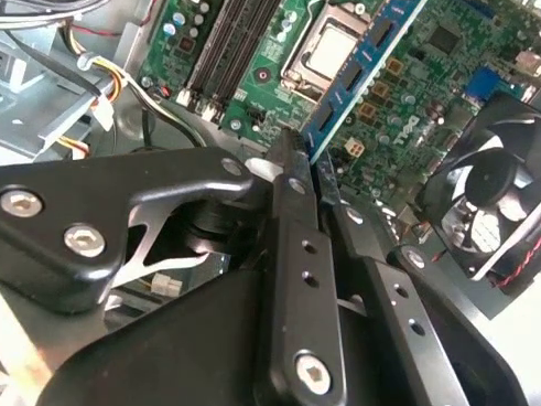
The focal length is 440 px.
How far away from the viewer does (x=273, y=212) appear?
0.111 meters

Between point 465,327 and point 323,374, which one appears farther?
point 465,327

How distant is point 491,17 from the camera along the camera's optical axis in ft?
0.989

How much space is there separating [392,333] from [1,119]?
0.656 ft

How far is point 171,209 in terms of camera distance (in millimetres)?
101

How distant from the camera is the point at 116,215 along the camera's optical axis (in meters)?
0.083

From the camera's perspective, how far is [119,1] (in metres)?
0.302

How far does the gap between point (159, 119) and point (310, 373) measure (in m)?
0.303

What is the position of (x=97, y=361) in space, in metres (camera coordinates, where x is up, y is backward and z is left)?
(-0.022, -0.061, 0.024)

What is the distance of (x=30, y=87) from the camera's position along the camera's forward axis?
0.786ft

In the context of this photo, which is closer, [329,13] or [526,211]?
[526,211]

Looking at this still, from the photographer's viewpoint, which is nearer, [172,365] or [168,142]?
[172,365]

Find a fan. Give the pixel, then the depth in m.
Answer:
(515, 205), 0.238 m

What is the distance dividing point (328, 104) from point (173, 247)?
8.5cm

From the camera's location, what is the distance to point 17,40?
234 millimetres

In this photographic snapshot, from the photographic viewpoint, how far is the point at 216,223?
0.114 m

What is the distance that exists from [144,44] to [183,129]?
0.220ft

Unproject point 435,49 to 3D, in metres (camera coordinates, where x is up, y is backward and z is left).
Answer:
(0.113, -0.316, -0.121)
